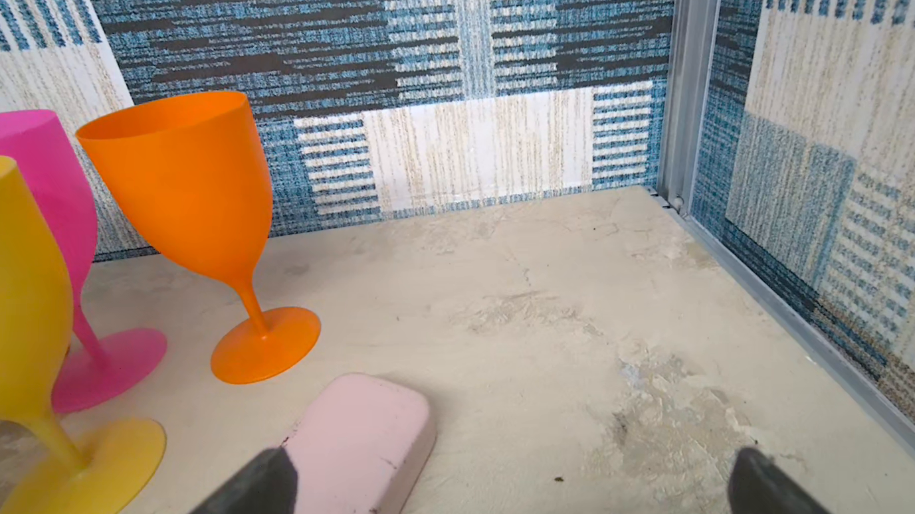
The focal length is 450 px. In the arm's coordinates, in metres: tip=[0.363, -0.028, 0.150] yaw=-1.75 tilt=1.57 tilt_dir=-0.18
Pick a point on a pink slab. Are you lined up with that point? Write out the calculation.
Pink slab: pixel (363, 435)
Going straight down, the gripper lands: below the picture
Gap right in the picture ≈ -0.086 m
Gap up in the picture ≈ 0.104 m
Picture right, in the arm's axes = (cos(yaw), sin(yaw)) = (cos(-1.75), sin(-1.75)) = (-0.178, -0.984)
Picture up, in the arm's axes = (-sin(yaw), cos(yaw)) = (0.984, -0.178)
Move = gap right × picture right + gap up × picture up = -0.086 × (-0.178, -0.984) + 0.104 × (0.984, -0.178) = (0.118, 0.066) m
Target = tip + move = (0.363, -0.028) + (0.118, 0.066) = (0.481, 0.038) m
Length of the move = √(0.118² + 0.066²) = 0.135 m
Lined up (within 0.02 m)? 0.135 ≥ 0.02, so no
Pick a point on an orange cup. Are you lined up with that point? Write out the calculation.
Orange cup: pixel (177, 151)
Going straight down, the gripper lands: below the picture
Gap right in the picture ≈ -0.172 m
Gap up in the picture ≈ 0.160 m
Picture right, in the arm's axes = (cos(yaw), sin(yaw)) = (cos(-1.75), sin(-1.75)) = (-0.178, -0.984)
Picture up, in the arm's axes = (-sin(yaw), cos(yaw)) = (0.984, -0.178)
Move = gap right × picture right + gap up × picture up = -0.172 × (-0.178, -0.984) + 0.160 × (0.984, -0.178) = (0.188, 0.141) m
Target = tip + move = (0.363, -0.028) + (0.188, 0.141) = (0.551, 0.113) m
Length of the move = √(0.188² + 0.141²) = 0.235 m
Lined up (within 0.02 m)? 0.235 ≥ 0.02, so no
